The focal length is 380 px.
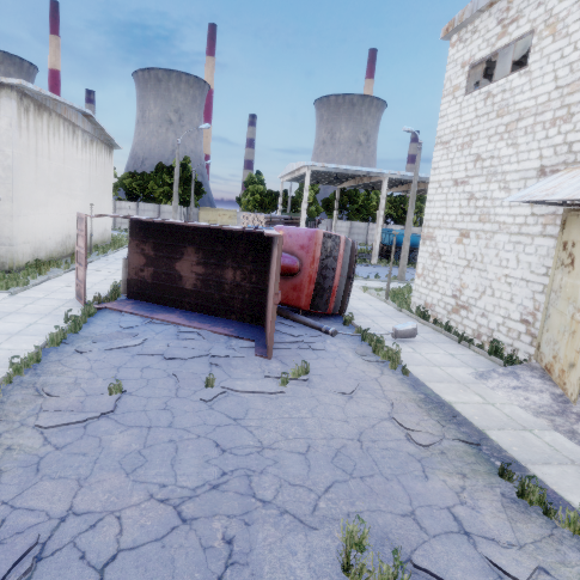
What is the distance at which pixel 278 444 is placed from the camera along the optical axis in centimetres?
622

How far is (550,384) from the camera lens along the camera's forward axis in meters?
9.56

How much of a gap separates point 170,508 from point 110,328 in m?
7.22

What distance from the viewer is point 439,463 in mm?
6319

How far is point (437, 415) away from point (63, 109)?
2312 cm

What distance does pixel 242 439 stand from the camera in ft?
20.4

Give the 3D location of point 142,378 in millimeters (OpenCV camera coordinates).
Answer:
(-3097, 1829, 7841)

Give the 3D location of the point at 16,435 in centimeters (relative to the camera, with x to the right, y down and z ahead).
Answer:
(-412, 218, 551)

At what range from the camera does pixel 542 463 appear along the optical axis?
6.71m

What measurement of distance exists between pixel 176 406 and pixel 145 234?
7857 mm

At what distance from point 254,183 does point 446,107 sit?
197 feet

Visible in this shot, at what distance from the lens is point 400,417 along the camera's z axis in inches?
292

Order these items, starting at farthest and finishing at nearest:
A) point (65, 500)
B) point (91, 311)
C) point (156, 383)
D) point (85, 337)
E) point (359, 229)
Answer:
point (359, 229) → point (91, 311) → point (85, 337) → point (156, 383) → point (65, 500)

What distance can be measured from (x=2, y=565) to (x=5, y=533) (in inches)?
17.5

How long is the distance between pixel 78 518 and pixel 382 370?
7.35 meters

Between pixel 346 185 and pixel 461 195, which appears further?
pixel 346 185

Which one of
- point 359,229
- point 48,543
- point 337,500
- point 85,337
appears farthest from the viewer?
point 359,229

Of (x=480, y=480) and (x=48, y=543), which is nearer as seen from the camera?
(x=48, y=543)

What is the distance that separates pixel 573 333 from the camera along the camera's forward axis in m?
8.65

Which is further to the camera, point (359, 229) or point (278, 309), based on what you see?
point (359, 229)

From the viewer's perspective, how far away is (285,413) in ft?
23.7

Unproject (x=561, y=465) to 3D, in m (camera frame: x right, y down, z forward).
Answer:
(4.33, 2.81, 6.72)

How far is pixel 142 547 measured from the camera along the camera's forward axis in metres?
4.07
